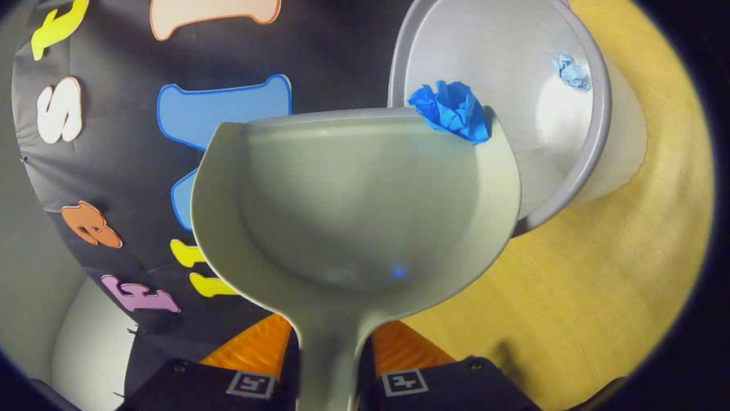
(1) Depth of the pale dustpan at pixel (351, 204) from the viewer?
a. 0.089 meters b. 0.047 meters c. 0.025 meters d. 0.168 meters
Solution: d
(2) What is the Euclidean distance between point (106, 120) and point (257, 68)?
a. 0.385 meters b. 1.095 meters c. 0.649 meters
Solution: a
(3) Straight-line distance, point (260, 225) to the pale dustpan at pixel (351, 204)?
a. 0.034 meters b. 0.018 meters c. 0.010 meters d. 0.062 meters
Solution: d
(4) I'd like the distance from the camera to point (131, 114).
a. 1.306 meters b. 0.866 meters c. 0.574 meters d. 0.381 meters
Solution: d
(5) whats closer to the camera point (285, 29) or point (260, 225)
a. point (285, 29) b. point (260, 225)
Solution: b
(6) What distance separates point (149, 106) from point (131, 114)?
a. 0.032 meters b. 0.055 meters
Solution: b
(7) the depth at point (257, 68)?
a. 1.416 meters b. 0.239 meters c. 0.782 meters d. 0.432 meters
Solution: d
